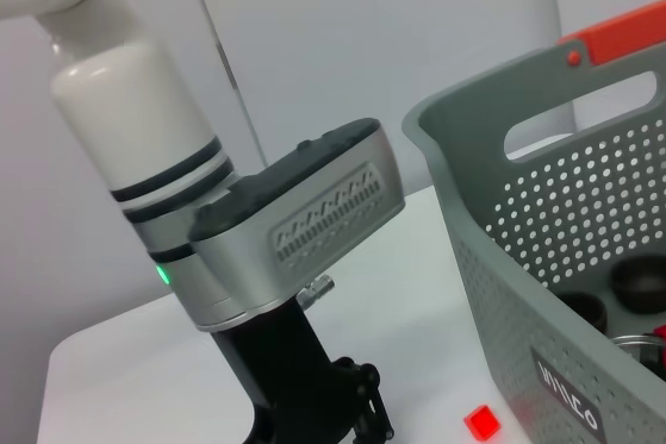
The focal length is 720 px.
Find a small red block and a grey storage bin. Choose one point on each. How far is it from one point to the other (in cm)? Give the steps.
Small red block: pixel (480, 421), depth ≈ 45.0 cm
Grey storage bin: pixel (536, 222), depth ≈ 48.0 cm
Difference in the image plane ≈ 13.2 cm
Depth difference = 48.0 - 45.0 = 3.0 cm
Distance = √(difference in the image plane² + depth difference²) = √(13.2² + 3.0²) = 13.5 cm
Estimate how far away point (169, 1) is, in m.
0.656
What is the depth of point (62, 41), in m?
0.311
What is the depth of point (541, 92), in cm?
44.8
